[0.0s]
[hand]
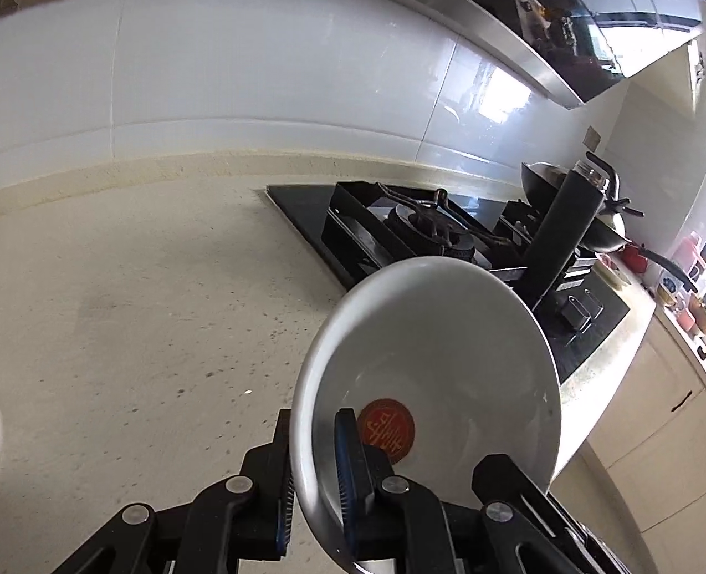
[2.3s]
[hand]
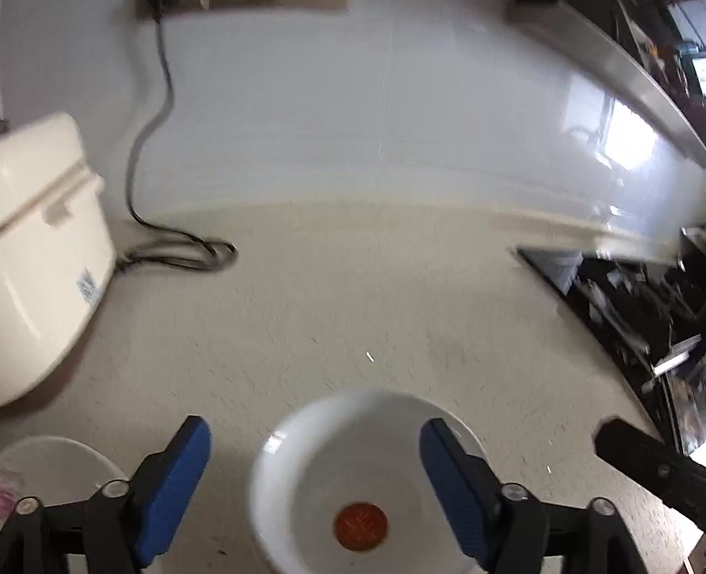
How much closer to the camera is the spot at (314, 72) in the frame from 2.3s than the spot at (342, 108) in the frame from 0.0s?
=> 0.166 m
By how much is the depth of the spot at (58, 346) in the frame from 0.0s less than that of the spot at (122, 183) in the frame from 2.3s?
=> 0.181 m
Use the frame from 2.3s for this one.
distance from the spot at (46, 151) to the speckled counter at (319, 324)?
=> 0.274 m
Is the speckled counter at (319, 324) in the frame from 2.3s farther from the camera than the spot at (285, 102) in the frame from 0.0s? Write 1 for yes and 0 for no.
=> 0
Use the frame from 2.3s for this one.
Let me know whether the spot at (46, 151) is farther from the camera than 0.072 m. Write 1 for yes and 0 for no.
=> 1
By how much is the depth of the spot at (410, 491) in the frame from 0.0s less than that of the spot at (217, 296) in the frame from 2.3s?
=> 0.264 m
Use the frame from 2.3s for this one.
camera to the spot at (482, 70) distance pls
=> 0.411 m
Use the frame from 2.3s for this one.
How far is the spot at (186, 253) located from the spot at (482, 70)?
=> 0.487 m
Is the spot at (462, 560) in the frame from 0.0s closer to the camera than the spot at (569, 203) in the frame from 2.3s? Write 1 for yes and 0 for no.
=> 1
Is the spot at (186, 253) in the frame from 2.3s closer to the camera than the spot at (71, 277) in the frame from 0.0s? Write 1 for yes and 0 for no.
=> 0
